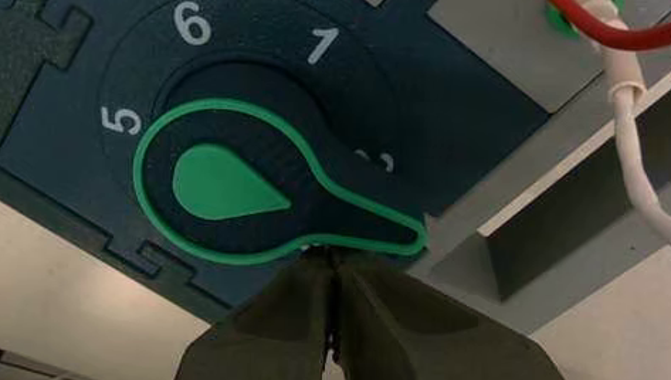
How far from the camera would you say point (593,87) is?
13.0cm or so.
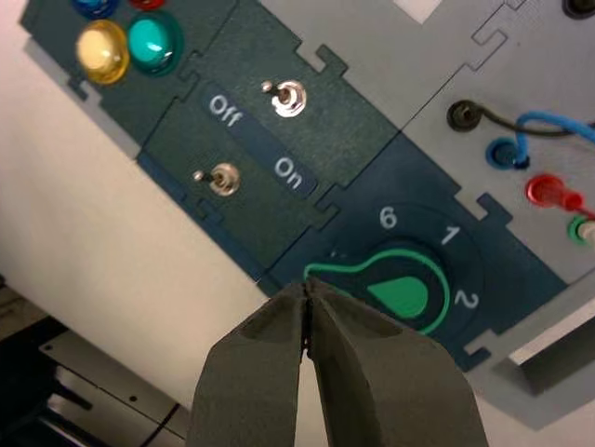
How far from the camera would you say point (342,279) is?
18.0cm or so.
